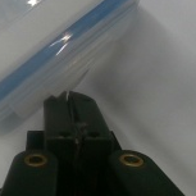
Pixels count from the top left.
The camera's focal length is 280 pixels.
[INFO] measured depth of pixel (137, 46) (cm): 14.2
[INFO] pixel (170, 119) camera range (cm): 13.1
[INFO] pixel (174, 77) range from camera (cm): 13.9
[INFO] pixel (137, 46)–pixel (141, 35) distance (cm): 0.7
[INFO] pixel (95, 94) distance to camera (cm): 13.0
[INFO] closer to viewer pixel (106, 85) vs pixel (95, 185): pixel (95, 185)
